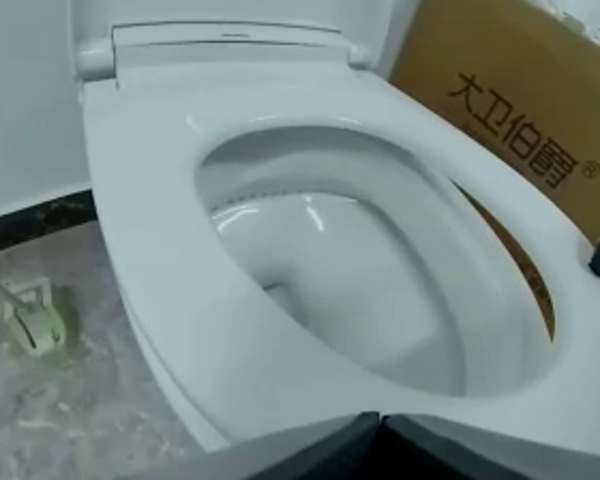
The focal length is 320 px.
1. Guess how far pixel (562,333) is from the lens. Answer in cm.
Roughly 15.0cm from the viewpoint.
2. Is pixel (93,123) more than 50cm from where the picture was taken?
Nope.
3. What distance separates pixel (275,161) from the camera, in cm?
Pixel (275,161) sits about 38.9cm away.
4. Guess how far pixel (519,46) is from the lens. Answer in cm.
Somewhere near 49.6cm.
